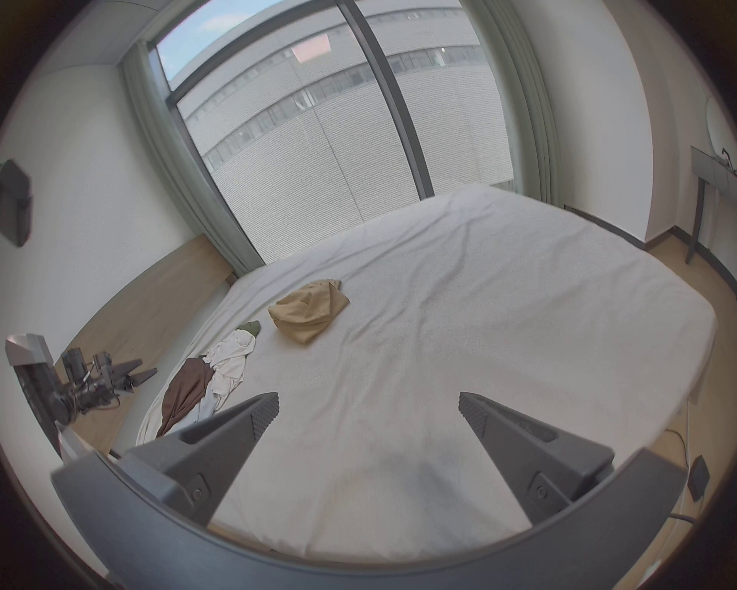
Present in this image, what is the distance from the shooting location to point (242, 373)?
0.537m

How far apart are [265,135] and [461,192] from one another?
1349mm

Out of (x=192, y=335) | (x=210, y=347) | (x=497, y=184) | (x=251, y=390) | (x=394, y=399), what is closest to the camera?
(x=394, y=399)

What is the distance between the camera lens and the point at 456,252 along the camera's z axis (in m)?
0.593

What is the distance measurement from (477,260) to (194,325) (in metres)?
1.524

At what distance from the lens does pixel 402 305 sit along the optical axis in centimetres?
50.1

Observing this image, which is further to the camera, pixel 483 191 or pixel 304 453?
pixel 483 191

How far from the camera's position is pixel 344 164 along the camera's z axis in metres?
1.195

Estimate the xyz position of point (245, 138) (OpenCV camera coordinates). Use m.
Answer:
(-0.856, -1.091, 1.019)

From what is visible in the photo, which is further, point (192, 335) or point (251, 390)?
point (192, 335)

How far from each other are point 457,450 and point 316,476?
23.0cm

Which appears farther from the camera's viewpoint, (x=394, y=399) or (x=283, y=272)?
(x=283, y=272)

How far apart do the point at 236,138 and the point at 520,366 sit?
72.91 inches

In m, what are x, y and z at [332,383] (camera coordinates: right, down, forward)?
(-0.076, 0.189, 0.404)

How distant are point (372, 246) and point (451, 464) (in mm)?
807

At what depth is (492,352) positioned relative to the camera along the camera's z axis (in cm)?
31.0

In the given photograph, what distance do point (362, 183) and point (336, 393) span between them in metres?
1.324

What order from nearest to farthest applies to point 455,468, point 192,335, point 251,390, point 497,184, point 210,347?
1. point 455,468
2. point 251,390
3. point 210,347
4. point 192,335
5. point 497,184

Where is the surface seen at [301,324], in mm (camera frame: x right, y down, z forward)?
(-189, 83, 551)

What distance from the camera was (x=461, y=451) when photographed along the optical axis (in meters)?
0.219

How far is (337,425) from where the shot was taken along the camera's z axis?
1.063 ft

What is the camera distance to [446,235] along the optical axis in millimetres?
702

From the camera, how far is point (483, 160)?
1.083m
